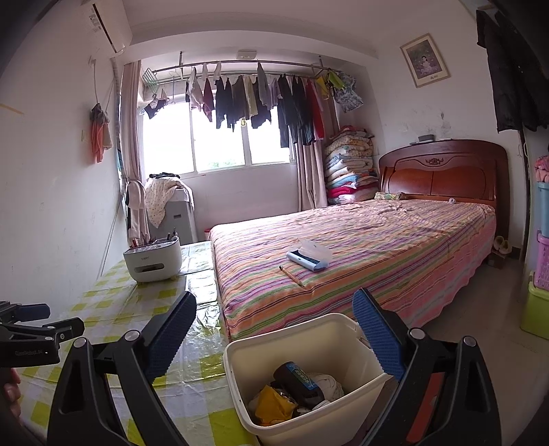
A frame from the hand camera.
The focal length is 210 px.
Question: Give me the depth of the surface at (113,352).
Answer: around 0.05 m

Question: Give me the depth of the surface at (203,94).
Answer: around 1.97 m

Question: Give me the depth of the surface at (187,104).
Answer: around 2.41 m

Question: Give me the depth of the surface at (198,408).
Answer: around 0.18 m

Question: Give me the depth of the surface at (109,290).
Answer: around 0.55 m

